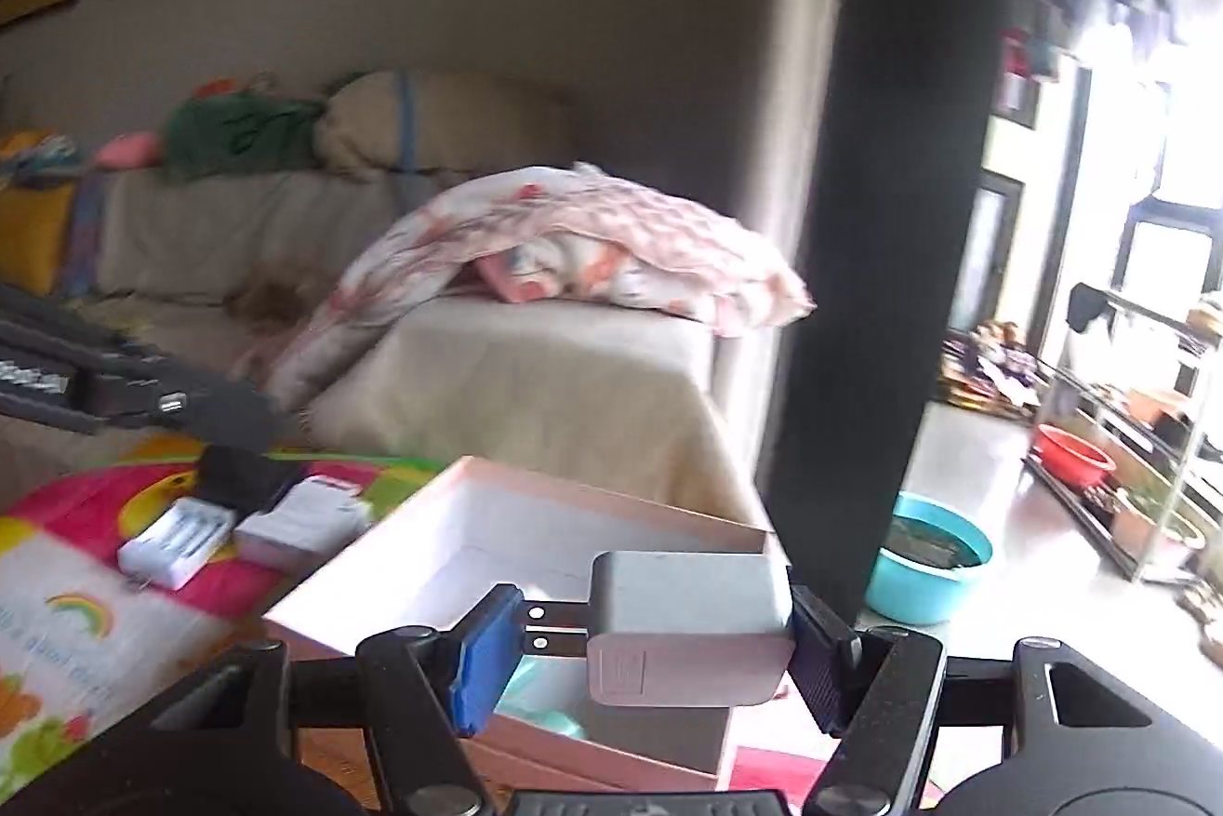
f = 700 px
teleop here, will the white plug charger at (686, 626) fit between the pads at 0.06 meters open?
yes

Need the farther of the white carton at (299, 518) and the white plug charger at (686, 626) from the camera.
The white carton lies farther out.

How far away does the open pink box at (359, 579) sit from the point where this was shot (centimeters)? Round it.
32 centimeters or so.

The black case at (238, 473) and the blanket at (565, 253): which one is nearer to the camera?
The black case is in front.

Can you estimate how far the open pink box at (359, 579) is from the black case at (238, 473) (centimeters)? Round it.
Somewhere around 15 centimeters.

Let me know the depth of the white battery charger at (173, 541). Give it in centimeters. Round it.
35 centimeters from the camera.

